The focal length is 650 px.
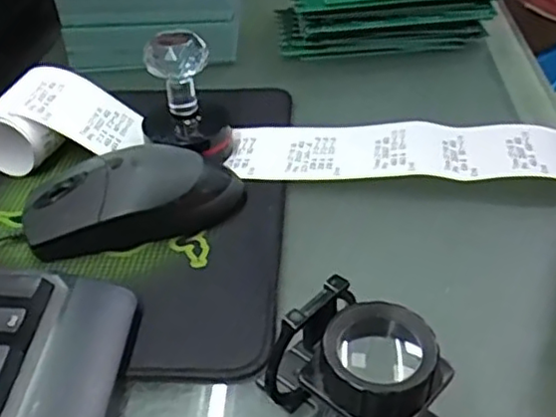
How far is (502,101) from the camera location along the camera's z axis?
0.458 metres

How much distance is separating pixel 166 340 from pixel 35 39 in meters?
0.299

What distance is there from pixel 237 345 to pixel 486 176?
0.558ft

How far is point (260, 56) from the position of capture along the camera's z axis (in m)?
0.503

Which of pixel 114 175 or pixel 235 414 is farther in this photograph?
pixel 114 175

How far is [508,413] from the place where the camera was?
0.256 meters

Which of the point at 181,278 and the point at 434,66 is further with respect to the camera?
the point at 434,66

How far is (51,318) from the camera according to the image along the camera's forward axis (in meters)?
0.272

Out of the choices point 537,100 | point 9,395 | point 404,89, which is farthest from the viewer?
point 404,89

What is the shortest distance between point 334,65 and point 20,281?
11.90 inches

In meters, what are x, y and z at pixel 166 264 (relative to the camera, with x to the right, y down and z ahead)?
(-0.056, 0.028, 0.326)

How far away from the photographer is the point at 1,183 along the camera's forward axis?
1.279 feet

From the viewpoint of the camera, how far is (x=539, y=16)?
3.348ft

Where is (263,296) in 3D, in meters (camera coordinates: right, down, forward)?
(-0.007, 0.041, 0.303)

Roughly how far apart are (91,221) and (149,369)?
85 millimetres

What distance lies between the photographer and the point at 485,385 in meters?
0.264

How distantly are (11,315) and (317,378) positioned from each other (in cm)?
12.7

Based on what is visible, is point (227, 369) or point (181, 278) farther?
point (181, 278)

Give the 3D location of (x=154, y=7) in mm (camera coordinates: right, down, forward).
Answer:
(-89, -146, 474)

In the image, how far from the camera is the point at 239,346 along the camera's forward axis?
27.9 cm

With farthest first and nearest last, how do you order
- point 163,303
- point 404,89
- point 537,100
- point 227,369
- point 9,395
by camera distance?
point 404,89, point 537,100, point 163,303, point 227,369, point 9,395

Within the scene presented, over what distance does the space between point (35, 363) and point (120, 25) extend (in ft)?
0.998

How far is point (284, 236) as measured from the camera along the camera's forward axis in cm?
34.3
